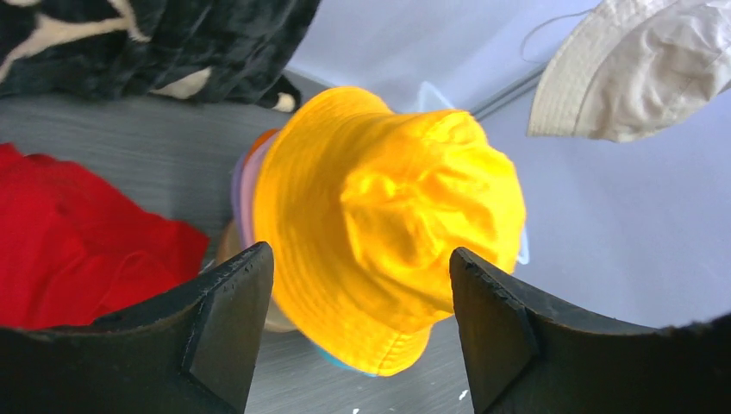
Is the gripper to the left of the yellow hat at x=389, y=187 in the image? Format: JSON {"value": true}
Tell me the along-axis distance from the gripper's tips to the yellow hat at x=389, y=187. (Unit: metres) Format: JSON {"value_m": 0.081}
